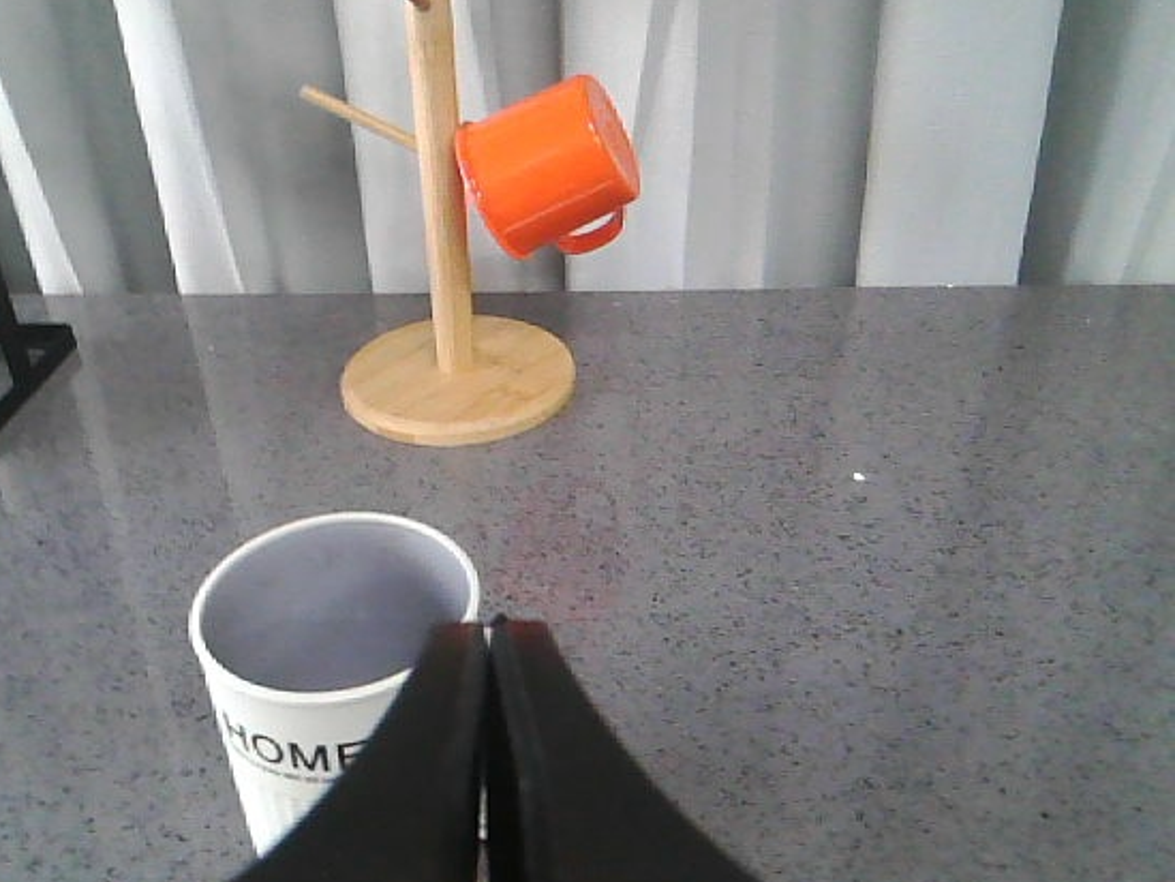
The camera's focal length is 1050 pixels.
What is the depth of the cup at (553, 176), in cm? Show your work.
True size: about 8.2 cm
Opposite edges: (479, 209), (630, 142)
Size in the image = sqrt((630 - 479)^2 + (209 - 142)^2) = 165 px
Distance = focal length * true size / size in the image = 1050 * 8.2 / 165 = 52.2 cm
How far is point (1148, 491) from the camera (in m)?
0.48
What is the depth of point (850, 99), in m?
0.63
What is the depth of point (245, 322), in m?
0.69
